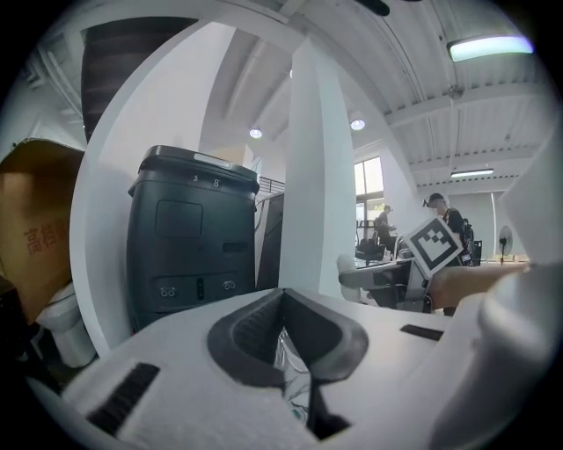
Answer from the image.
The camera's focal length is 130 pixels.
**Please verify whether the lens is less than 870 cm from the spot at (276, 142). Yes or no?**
Yes.

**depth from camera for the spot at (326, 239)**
39.5 cm or so.

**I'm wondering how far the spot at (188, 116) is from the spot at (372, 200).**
Estimated: 632.2 cm.

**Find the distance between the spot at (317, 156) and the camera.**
About 43.2 cm from the camera.

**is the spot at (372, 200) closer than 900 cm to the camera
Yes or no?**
Yes.

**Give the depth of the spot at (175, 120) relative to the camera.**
It's about 84.7 cm away.

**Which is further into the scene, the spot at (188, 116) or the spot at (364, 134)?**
The spot at (364, 134), I'd say.

